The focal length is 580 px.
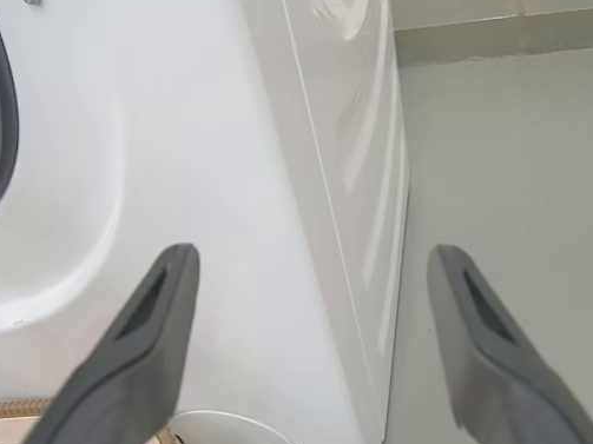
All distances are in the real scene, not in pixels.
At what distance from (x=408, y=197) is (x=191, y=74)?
0.551m

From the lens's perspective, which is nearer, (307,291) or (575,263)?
(307,291)

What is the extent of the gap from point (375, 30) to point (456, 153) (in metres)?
0.346

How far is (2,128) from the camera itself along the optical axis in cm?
30.4

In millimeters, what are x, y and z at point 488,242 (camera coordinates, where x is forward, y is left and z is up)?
(663, -219, -23)

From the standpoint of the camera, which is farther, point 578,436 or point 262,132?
point 262,132

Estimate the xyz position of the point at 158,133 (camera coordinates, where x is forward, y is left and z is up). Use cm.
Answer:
(26.0, 6.2, 4.0)

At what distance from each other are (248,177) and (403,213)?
1.456ft

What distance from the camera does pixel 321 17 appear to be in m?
0.313

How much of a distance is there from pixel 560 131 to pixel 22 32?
70.7cm

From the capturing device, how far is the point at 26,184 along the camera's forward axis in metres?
0.334

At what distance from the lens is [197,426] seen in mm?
456

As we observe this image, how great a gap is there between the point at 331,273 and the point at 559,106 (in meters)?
0.621

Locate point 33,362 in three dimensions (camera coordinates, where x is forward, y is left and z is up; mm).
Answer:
(440, 195, -104)

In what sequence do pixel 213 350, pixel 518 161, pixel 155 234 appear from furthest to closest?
1. pixel 518 161
2. pixel 213 350
3. pixel 155 234

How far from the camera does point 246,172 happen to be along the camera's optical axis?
0.266 metres

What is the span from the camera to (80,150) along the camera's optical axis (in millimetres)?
302

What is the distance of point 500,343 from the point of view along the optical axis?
7.7cm

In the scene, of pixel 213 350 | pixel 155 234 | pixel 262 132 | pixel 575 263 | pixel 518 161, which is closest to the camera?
pixel 262 132

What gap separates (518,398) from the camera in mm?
70

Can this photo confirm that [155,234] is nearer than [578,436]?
No

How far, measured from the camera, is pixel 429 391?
54.8cm

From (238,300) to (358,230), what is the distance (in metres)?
0.116
